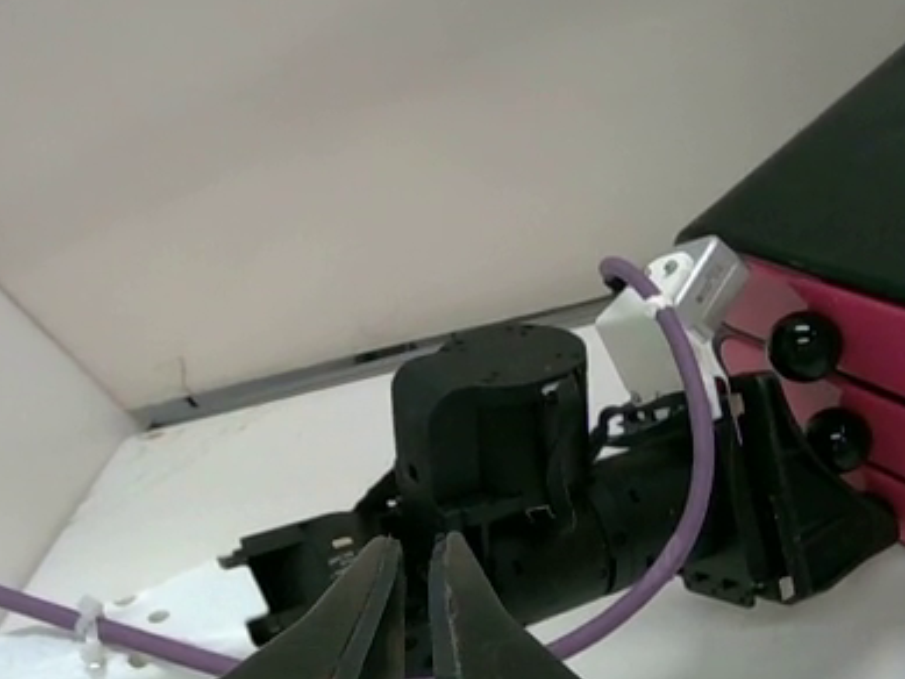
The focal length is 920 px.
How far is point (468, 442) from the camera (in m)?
0.325
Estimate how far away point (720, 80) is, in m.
0.634
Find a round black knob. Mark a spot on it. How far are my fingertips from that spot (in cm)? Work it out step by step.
Where the fingertips would meet: pixel (418, 554), depth ~ 14.9 cm
Round black knob: pixel (806, 345), depth ~ 36.7 cm
Ahead = object depth - fingertip depth = 36.7 - 14.9 = 21.8 cm
Right of the fingertips ~ 14.7 cm
Down from the fingertips ~ -5.5 cm
Distance = sqrt(ahead**2 + right**2 + down**2) = sqrt(21.8**2 + 14.7**2 + (-5.5)**2) = 26.9 cm
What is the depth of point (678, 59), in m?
0.630
